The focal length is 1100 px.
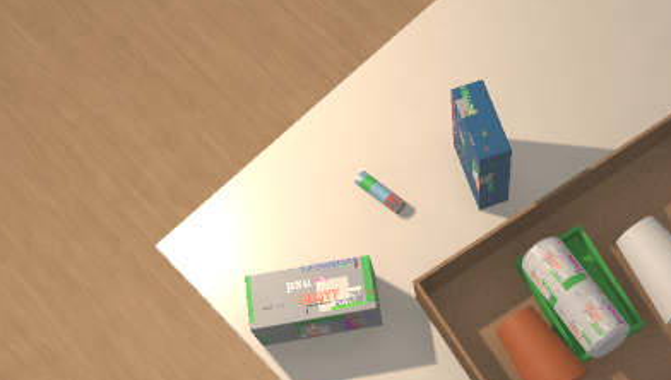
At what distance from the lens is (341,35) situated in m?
2.418

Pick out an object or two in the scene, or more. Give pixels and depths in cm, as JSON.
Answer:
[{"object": "box", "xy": [312, 300], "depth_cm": 119.7}, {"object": "can", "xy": [575, 296], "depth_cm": 116.0}, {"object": "cup", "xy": [665, 269], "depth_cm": 116.7}]

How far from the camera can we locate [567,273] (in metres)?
1.175

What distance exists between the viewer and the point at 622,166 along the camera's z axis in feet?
4.191

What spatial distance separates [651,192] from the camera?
49.97 inches

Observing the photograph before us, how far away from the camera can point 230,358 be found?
7.191ft

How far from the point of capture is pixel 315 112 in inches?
53.62

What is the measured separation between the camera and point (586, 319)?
1.148 m

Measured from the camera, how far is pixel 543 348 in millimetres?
1157
